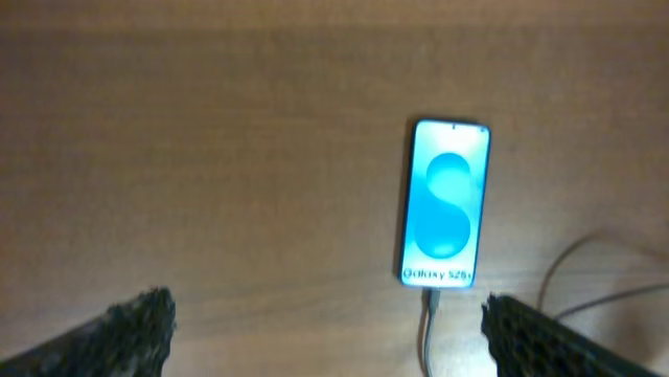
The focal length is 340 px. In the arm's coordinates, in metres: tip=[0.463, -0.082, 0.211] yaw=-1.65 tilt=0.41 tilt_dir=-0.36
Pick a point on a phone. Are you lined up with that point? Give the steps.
Phone: at (446, 174)
Spot straight below the gripper: (305, 210)
Error right in the picture ≈ 0.134 m
Error up in the picture ≈ 0.034 m
Picture right, in the arm's axes = (cos(yaw), sin(yaw)) = (cos(-1.65), sin(-1.65)) = (-0.079, -0.997)
Picture up, in the arm's axes = (-sin(yaw), cos(yaw)) = (0.997, -0.079)
Move = error right × picture right + error up × picture up = 0.134 × (-0.079, -0.997) + 0.034 × (0.997, -0.079) = (0.023, -0.136) m
Target = tip + move = (0.463, -0.082) + (0.023, -0.136) = (0.486, -0.218) m
Length of the move = √(0.023² + (-0.136)²) = 0.138 m
Lined up (within 0.02 m)? 0.138 ≥ 0.02, so no
